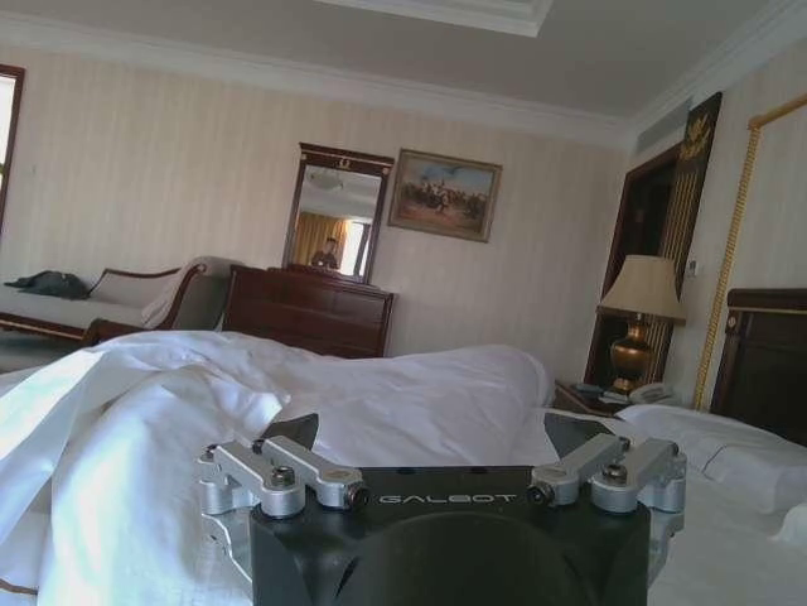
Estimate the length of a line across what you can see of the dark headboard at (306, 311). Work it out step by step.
Real size ~ 112.7 cm
Opposite edges: (228, 298), (387, 326)
Size in pixels = sqrt((387 - 228)**2 + (326 - 298)**2) = 161 px
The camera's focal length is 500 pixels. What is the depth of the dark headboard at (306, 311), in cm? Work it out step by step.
Distance = focal length * real size / size in pixels = 500 * 112.7 / 161 = 350.0 cm
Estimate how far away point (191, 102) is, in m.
3.882
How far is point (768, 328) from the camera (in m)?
1.853
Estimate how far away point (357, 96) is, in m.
3.840
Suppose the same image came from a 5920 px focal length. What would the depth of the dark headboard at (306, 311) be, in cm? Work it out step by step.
Distance = focal length * real size / size in pixels = 5920 * 112.7 / 161 = 4144.0 cm
